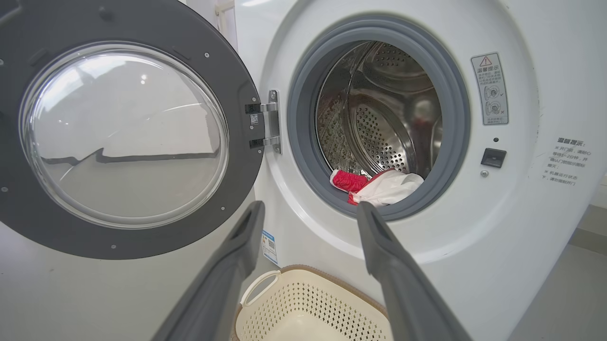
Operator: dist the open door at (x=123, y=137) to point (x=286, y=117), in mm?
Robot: 300
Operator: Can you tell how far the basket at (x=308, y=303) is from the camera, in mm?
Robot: 600
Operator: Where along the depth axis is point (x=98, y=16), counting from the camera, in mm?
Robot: 314
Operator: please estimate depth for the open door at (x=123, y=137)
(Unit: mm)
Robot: 365
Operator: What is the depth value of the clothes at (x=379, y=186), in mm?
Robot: 474
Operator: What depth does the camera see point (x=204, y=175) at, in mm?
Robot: 464
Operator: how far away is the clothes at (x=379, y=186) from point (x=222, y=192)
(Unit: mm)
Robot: 332
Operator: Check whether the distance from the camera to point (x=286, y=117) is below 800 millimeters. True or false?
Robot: true
